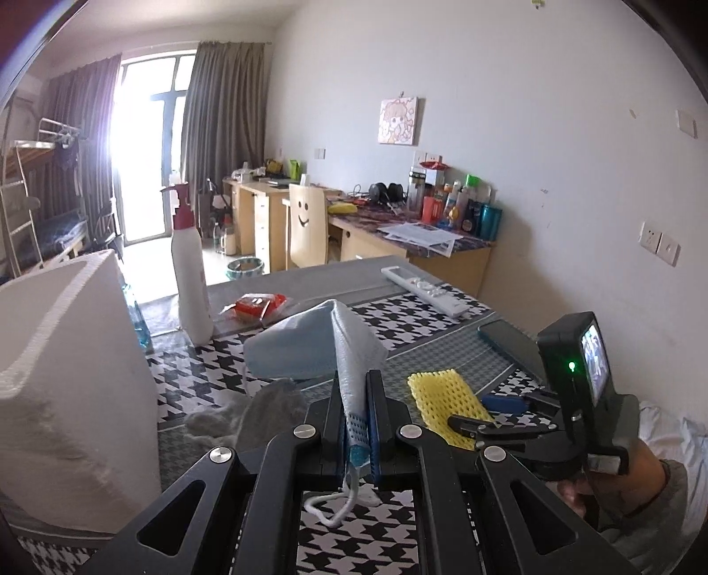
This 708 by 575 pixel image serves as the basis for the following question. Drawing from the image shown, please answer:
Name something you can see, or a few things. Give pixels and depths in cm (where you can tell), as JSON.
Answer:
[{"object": "bottle", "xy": [190, 283], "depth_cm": 27.1}, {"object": "blue face mask", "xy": [354, 354], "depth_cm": 12.0}, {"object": "white pack", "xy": [67, 376]}, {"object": "desk", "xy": [443, 319], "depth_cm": 43.5}, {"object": "yellow net", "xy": [443, 394]}, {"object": "curtained window", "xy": [146, 146]}]

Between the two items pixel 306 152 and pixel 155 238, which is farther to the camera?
pixel 155 238

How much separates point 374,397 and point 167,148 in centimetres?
399.4

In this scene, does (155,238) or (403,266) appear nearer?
(403,266)

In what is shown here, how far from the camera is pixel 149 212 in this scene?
106.45 inches

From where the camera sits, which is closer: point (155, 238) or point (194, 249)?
point (194, 249)

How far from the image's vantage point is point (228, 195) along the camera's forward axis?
8.921 feet

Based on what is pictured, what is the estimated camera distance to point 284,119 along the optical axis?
2.441 meters

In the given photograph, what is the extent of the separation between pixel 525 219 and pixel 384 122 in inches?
40.21

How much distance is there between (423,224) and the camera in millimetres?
1058

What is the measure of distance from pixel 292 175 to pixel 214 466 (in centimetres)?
272.7

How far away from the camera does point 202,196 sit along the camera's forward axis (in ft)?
8.533

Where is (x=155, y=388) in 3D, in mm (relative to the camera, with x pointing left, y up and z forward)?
(217, -87, 228)

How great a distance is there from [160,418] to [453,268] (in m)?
0.904

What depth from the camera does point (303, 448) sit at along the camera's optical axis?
7.2 cm

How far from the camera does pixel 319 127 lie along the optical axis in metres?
1.939

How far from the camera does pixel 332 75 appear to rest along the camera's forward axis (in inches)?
63.85

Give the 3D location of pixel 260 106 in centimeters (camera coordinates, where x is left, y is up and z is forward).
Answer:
(127.9, 269.3, 273.3)
